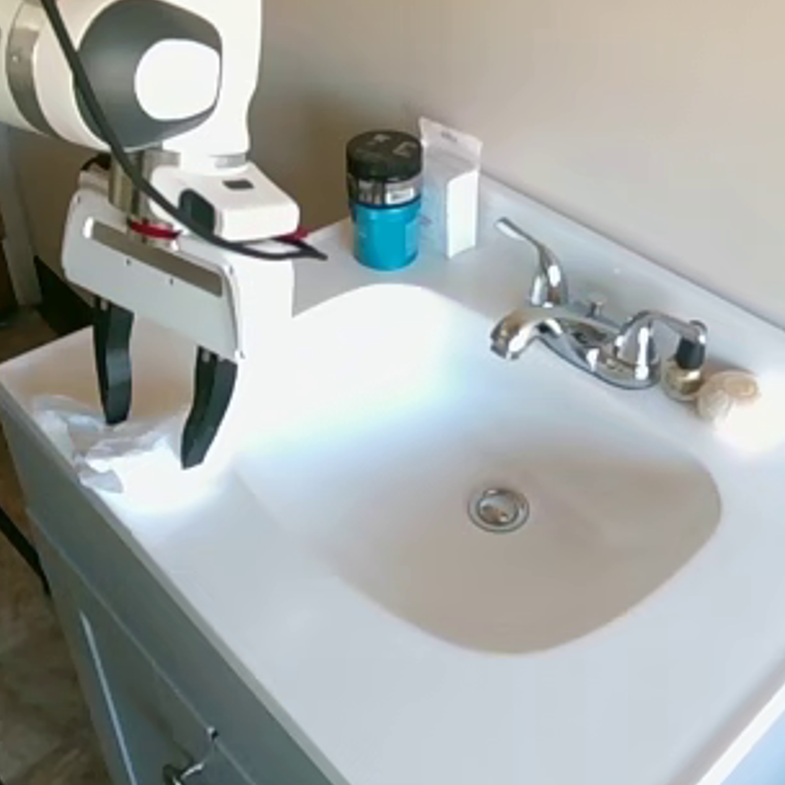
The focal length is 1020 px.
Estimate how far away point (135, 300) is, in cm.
69.4
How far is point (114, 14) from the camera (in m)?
0.530
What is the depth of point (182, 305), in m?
0.666
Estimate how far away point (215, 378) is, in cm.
67.6
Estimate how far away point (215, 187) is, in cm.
63.1
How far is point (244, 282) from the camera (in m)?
0.622
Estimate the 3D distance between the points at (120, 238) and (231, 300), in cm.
11.8
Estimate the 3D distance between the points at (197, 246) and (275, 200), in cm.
5.7
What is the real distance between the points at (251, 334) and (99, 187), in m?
0.172
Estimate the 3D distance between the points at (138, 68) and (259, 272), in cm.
14.8
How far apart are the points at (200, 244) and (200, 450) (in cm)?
15.5
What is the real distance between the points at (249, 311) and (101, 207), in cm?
15.5
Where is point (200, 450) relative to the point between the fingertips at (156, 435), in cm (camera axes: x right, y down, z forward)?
3.9, 0.6, -3.0
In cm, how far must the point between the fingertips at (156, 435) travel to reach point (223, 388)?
8.1
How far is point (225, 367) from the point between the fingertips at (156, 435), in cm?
9.5
